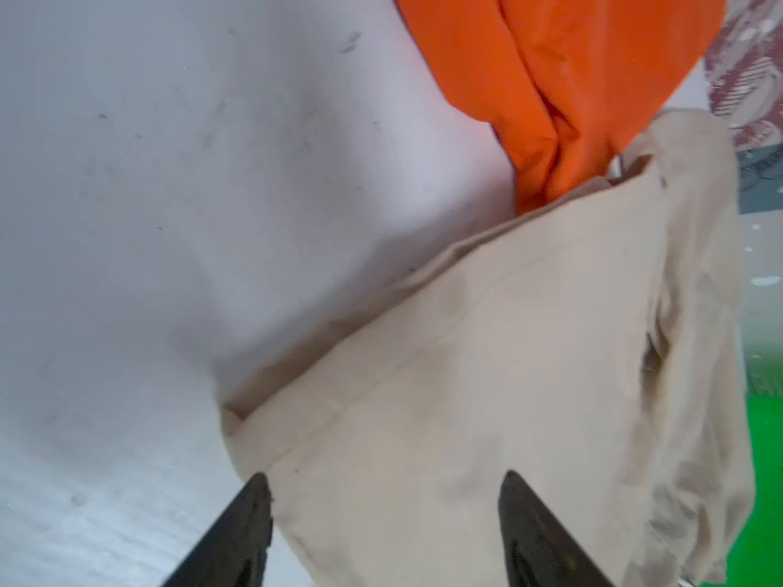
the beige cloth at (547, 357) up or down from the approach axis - Down
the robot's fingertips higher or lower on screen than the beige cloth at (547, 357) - Lower
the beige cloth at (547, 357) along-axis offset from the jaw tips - 99 millimeters
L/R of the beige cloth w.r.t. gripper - Right
